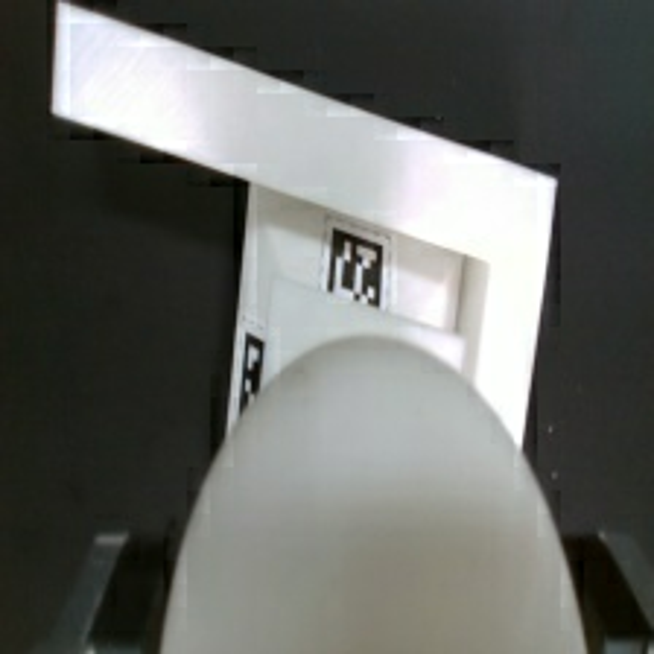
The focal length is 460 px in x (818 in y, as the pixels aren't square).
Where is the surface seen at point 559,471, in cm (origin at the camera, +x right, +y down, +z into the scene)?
(10.0, 3.7, 20.3)

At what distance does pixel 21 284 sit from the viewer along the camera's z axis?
0.185m

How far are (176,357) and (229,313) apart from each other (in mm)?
24

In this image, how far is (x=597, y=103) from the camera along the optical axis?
0.625 feet

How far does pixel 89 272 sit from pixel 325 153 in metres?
0.102

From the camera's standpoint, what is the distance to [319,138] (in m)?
0.156

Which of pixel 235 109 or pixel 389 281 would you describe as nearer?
pixel 235 109

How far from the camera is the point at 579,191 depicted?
0.634 ft

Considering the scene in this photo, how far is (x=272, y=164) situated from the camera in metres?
0.156

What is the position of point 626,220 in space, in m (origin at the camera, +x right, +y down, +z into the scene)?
(0.124, -0.024, 0.195)

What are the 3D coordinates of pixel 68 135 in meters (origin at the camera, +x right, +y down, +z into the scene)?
(-0.103, -0.041, 0.181)

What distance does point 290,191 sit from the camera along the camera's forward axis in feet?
0.515

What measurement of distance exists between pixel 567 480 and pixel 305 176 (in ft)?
0.458

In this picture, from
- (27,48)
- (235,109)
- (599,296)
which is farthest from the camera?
(599,296)

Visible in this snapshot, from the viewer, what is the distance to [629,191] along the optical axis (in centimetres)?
19.4

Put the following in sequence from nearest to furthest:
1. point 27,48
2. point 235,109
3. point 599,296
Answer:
1. point 235,109
2. point 27,48
3. point 599,296

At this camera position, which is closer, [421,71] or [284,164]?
[284,164]

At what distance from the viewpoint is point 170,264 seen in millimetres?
187

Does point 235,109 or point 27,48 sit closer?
point 235,109

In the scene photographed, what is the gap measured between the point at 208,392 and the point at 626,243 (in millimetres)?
180

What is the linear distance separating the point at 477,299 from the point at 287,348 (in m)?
0.083

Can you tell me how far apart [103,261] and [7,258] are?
0.123 ft

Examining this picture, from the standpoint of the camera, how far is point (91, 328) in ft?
0.617
